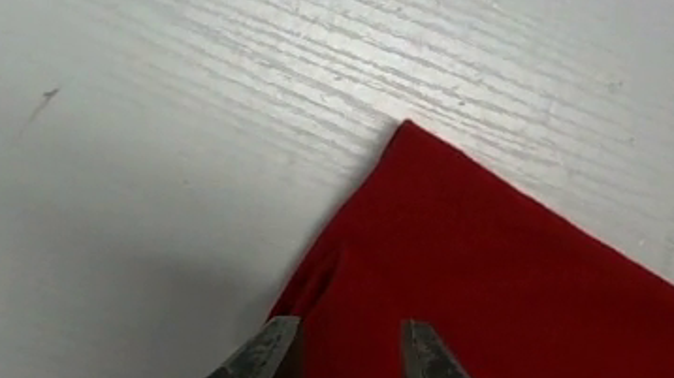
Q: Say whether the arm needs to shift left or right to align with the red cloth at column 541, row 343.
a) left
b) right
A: b)
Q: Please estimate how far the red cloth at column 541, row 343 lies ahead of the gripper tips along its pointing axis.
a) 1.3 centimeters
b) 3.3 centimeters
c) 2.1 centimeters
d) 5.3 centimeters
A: d)
